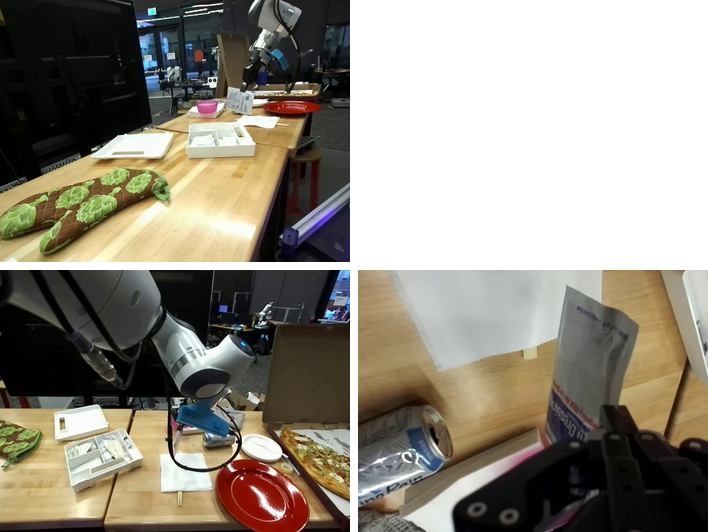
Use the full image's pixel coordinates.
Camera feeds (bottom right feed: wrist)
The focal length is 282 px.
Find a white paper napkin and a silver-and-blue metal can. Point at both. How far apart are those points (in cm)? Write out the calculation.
White paper napkin: pixel (491, 301), depth ≈ 23.6 cm
Silver-and-blue metal can: pixel (383, 455), depth ≈ 22.5 cm
Offset in the image plane ≈ 15.2 cm
Depth offset = 23.6 - 22.5 = 1.1 cm
Distance = sqrt(offset in the image plane^2 + depth offset^2) = sqrt(15.2^2 + 1.1^2) = 15.2 cm
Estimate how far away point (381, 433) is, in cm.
23.2
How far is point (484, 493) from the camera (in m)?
0.090
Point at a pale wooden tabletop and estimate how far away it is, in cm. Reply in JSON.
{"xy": [502, 386], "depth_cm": 29.8}
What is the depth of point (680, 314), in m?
0.308
